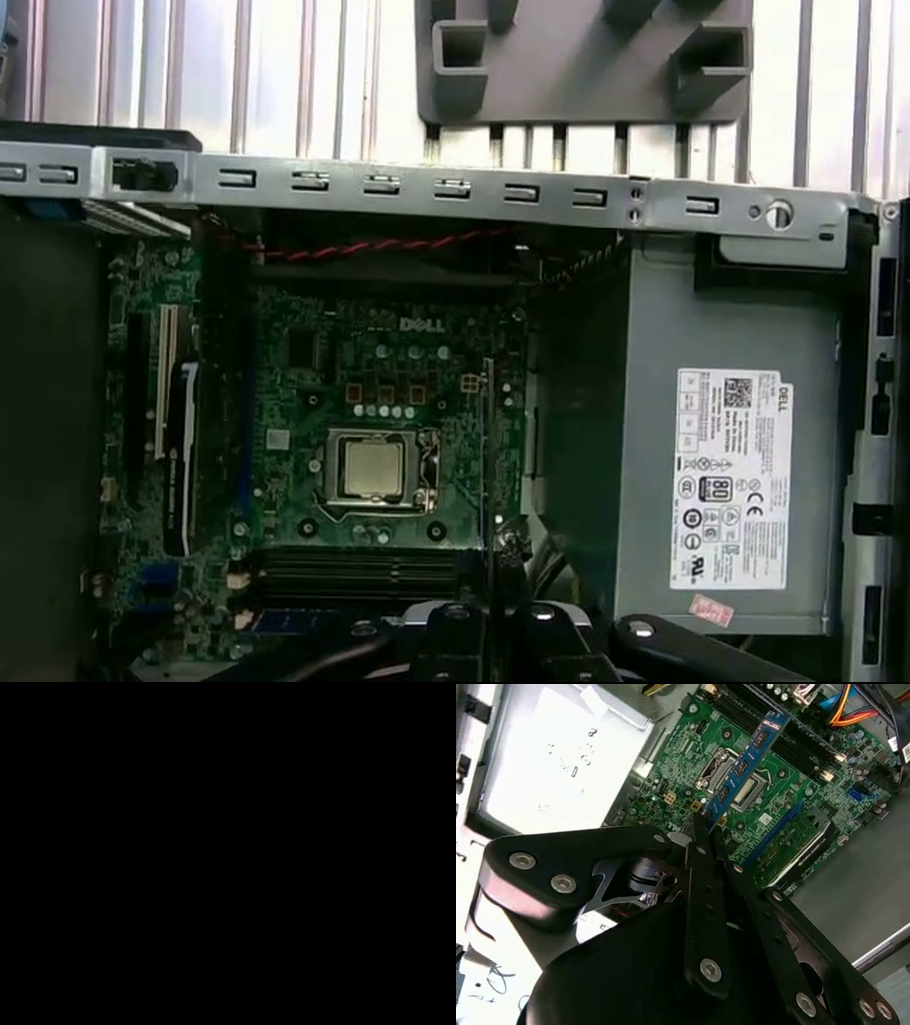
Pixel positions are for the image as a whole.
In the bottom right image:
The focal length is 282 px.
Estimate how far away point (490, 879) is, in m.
0.069
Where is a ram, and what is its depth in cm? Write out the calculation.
Pixel: (747, 763)
Edges: (710, 815), (780, 713)
Apparent span = sqrt((780 - 710)^2 + (815 - 713)^2) = 124 px
True span: about 6.4 cm
Distance from the camera = focal length * true span / apparent span = 282 * 6.4 / 124 = 14.6 cm
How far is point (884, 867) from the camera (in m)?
0.284
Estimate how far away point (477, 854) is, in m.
0.196
